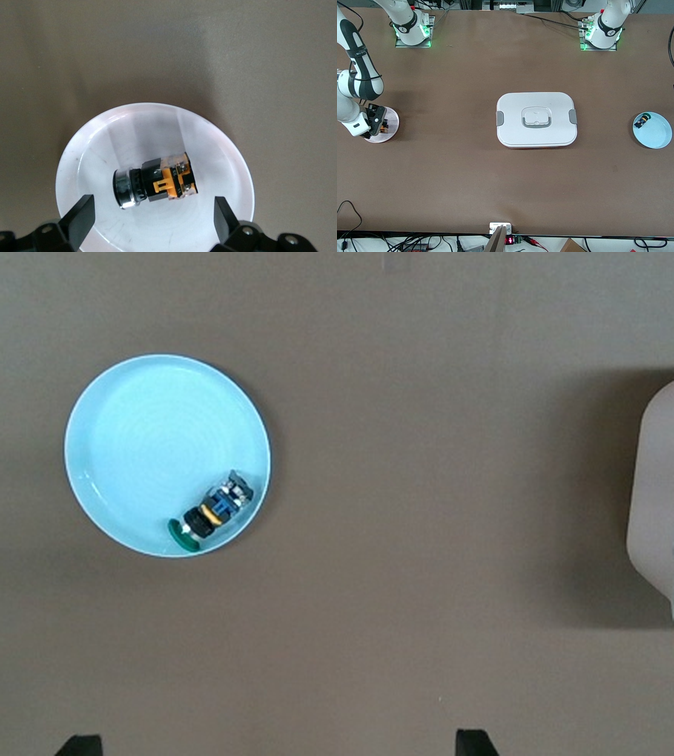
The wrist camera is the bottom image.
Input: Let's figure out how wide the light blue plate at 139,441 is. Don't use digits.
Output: One hundred eighty-eight millimetres.
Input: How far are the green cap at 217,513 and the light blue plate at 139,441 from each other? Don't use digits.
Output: One hundred three millimetres.
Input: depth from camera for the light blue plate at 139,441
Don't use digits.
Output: Five hundred fifty millimetres.
